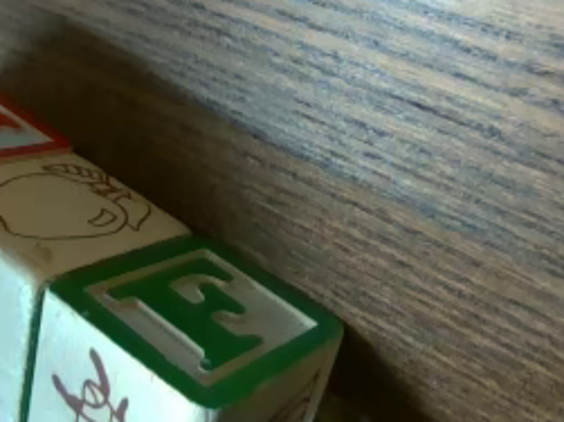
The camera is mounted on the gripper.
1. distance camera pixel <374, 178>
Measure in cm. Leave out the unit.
9.6
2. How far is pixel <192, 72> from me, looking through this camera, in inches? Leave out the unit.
4.4
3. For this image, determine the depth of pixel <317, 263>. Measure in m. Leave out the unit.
0.104
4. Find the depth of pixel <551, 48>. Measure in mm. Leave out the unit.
79
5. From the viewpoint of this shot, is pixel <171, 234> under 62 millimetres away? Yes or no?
No
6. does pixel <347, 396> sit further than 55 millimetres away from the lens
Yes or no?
Yes
